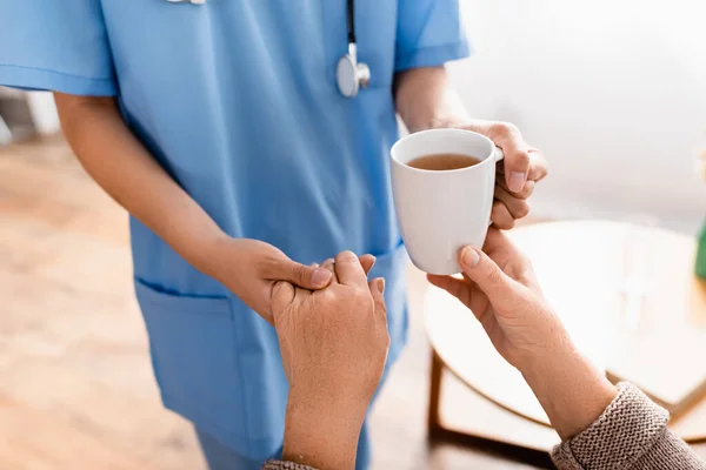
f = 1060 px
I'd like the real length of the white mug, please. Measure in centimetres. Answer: approximately 12.3 cm
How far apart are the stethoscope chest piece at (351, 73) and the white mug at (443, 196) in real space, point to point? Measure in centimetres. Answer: approximately 17.7 cm
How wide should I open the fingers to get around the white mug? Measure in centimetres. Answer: approximately 8.5 cm
